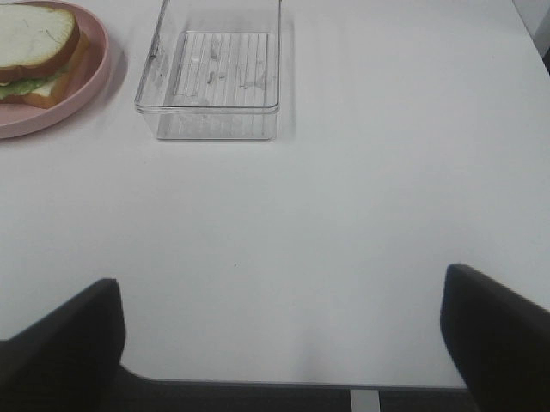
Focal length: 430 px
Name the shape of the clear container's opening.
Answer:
Roughly rectangular
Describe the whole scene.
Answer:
A mostly bare white table fills the view, with a transparent plastic bin near the top and a pink plate holding a sandwich partly cut off at the upper left. Two dark gripper fingers reach in from the lower left and lower right. The clear bin looks empty.
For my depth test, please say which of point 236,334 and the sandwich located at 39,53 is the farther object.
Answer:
sandwich located at 39,53
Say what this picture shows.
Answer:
A white tabletop holds a clear plastic container and, at the upper left, part of a sandwich on a pink plate, with dark gripper fingers at the lower corners.
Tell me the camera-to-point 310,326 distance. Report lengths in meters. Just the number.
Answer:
0.317
